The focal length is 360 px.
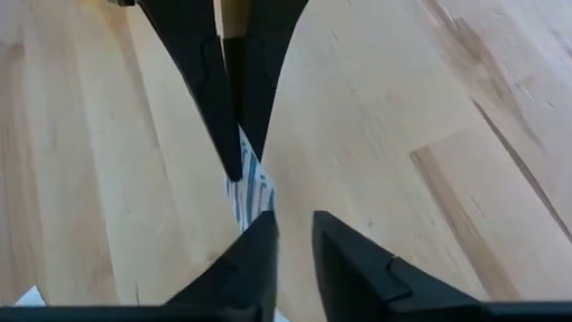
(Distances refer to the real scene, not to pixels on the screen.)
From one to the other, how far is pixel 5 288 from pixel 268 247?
21.8 cm

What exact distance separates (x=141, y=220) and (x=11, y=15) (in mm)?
236

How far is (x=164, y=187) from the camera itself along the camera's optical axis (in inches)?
8.48

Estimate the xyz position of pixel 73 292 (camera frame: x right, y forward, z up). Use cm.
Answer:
(-12.2, 20.2, -7.5)

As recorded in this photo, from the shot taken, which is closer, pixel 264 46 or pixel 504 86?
pixel 264 46

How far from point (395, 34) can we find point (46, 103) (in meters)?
0.24

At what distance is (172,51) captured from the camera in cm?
10.7

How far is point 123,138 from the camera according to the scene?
234 millimetres

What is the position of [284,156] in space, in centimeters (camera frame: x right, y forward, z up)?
(-0.1, 20.9, 0.2)

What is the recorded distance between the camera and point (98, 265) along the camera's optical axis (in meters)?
0.20

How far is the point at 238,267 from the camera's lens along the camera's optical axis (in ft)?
0.23

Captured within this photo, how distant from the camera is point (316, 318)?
0.17 m

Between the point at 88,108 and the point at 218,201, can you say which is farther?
the point at 88,108

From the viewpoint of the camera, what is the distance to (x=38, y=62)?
10.83 inches

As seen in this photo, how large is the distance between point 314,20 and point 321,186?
112 millimetres

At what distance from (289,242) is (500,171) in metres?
0.11

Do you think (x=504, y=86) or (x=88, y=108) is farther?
(x=88, y=108)

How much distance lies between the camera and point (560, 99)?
0.19 meters

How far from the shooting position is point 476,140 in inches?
7.58

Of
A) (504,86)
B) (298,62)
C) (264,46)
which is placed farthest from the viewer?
(298,62)

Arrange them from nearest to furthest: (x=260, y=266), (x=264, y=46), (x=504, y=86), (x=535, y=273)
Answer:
(x=260, y=266)
(x=264, y=46)
(x=535, y=273)
(x=504, y=86)

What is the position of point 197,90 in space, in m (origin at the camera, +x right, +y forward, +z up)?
(-0.028, 0.114, 0.022)

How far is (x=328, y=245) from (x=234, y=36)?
78mm
